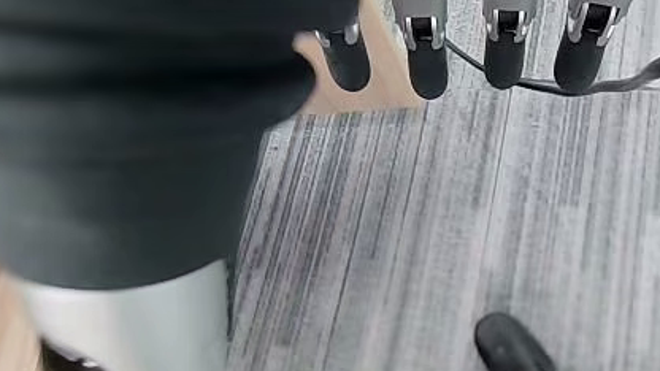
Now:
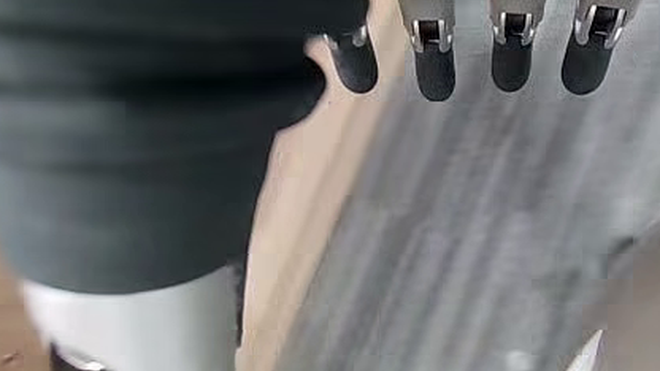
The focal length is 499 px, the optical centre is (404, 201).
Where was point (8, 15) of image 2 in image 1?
on the gripper
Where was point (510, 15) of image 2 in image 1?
on the gripper
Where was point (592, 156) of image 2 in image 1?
[343, 286]
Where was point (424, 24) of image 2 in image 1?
on the gripper
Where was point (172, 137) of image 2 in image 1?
on the gripper
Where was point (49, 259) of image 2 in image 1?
on the gripper
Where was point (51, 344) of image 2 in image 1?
on the gripper
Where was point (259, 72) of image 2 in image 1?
on the gripper
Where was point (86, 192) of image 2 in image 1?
on the gripper
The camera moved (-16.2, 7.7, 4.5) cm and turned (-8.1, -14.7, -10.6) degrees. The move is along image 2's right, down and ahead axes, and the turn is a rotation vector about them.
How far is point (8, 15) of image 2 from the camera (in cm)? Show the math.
Same point in image 1: it moves with the camera, so can't triangulate
Depth by eye ~ 4.1 cm
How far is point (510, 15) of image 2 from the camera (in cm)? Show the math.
Same point in image 1: it moves with the camera, so can't triangulate
Depth by eye ~ 15.3 cm
